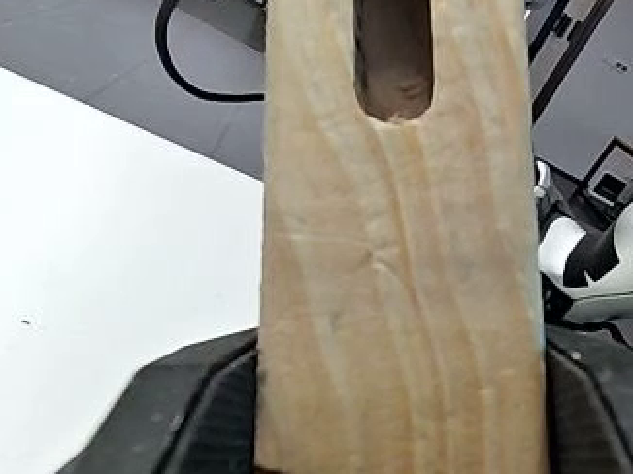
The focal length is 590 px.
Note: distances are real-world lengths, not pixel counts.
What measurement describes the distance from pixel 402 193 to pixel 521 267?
0.78 inches

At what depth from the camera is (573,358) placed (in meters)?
0.072

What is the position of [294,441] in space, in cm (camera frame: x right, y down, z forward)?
(-0.3, 2.8, 7.8)

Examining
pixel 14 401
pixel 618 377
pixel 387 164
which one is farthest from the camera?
pixel 14 401

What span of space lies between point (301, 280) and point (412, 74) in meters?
0.038

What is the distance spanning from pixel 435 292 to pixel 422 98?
0.032 metres

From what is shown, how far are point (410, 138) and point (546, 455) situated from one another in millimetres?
48

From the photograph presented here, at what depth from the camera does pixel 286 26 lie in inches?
3.66

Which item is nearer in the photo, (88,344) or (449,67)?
(449,67)

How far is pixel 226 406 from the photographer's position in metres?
0.073

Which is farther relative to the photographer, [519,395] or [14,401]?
[14,401]

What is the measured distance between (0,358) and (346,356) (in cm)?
30.6

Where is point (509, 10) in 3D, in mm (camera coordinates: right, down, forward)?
(29, -34, 89)

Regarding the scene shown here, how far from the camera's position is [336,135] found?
88 millimetres

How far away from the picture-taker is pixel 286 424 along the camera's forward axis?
3.09 inches

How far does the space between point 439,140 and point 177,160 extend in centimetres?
56.6

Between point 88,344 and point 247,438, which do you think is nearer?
point 247,438

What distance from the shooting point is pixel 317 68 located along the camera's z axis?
0.091 meters

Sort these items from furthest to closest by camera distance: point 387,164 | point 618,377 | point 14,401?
point 14,401, point 387,164, point 618,377

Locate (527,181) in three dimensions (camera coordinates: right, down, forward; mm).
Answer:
(30, -8, 83)

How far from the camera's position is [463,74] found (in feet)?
0.289

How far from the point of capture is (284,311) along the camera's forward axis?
0.082 m

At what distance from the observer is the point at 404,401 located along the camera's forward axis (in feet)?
0.253
